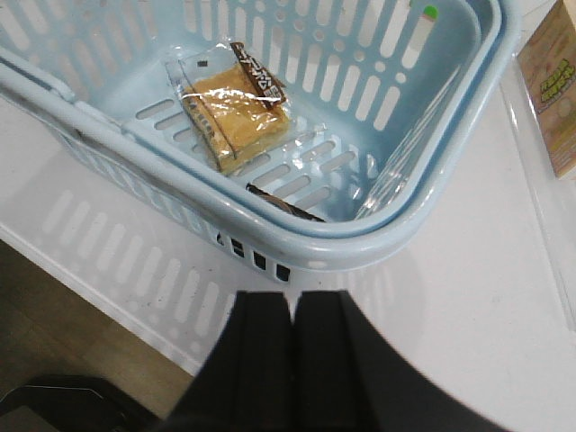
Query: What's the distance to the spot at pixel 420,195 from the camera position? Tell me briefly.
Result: Approximately 7.9 inches.
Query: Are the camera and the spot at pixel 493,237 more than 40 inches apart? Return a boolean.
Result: False
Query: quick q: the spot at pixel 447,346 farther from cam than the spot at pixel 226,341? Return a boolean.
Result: True
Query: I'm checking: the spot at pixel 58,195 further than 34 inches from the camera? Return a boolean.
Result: False
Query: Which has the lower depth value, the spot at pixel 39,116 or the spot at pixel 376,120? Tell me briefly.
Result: Should be the spot at pixel 39,116.
